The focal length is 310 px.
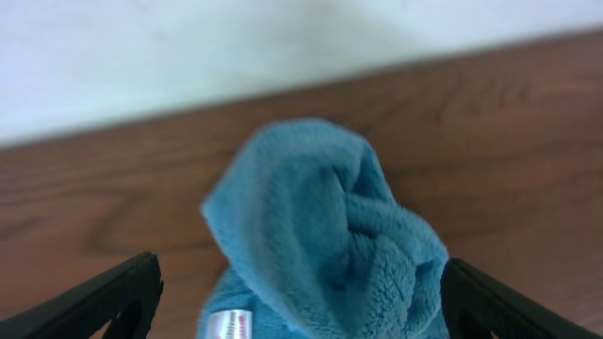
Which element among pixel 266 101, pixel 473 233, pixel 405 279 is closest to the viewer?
pixel 405 279

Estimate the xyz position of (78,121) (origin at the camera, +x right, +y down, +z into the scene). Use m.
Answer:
(-0.183, -0.038, 0.252)

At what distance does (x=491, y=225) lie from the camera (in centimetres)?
23.0

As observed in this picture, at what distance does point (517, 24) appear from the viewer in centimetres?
29.4

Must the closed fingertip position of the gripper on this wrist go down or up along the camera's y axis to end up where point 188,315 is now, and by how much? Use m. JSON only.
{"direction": "down", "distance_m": 0.063}

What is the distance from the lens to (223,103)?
269 millimetres

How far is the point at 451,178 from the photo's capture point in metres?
0.245

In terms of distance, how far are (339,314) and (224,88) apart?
20.0cm

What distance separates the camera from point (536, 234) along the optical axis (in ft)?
0.749

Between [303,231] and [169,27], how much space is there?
167 mm

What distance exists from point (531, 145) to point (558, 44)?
0.433 feet

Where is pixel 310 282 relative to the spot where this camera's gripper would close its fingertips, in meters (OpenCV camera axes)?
(0.006, 0.024, 0.064)

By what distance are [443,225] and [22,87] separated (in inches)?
12.79

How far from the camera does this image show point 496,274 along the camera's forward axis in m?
0.216

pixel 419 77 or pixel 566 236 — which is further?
pixel 419 77

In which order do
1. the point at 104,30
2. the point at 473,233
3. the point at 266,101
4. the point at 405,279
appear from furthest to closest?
the point at 266,101, the point at 473,233, the point at 104,30, the point at 405,279

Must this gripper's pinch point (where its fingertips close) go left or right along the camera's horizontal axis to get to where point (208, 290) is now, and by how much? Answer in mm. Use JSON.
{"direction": "left", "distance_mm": 61}

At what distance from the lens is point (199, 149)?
249mm

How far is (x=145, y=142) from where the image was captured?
25.1cm

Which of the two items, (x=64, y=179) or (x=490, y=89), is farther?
(x=490, y=89)

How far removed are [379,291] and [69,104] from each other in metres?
0.262

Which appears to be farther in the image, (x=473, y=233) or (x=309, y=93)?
(x=309, y=93)

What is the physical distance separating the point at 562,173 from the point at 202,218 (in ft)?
0.957

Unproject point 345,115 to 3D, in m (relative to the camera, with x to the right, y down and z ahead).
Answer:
(0.040, -0.046, 0.266)

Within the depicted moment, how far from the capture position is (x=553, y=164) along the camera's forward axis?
25.2 cm

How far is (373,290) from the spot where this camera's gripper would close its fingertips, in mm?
73

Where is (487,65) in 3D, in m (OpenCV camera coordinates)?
(0.182, -0.099, 0.292)
